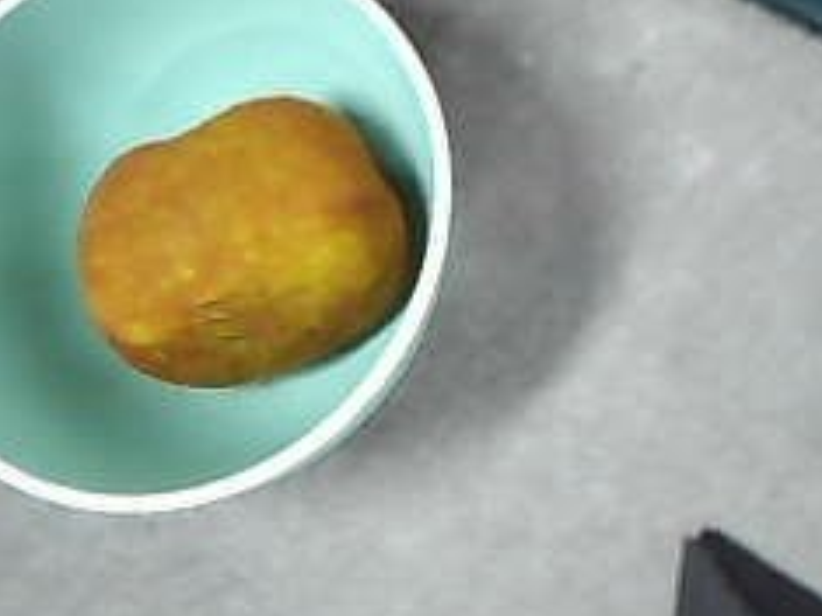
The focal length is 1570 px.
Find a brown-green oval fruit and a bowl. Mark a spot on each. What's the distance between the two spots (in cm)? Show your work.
Brown-green oval fruit: at (243, 246), depth ≈ 29.9 cm
Bowl: at (141, 36), depth ≈ 34.6 cm
Difference across the image ≈ 5.0 cm
Depth difference = 34.6 - 29.9 = 4.7 cm
Straight-line distance = sqrt(difference across the image^2 + depth difference^2) = sqrt(5.0^2 + 4.7^2) = 6.9 cm
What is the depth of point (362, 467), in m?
0.338
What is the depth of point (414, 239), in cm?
32.4
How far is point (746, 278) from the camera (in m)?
0.325
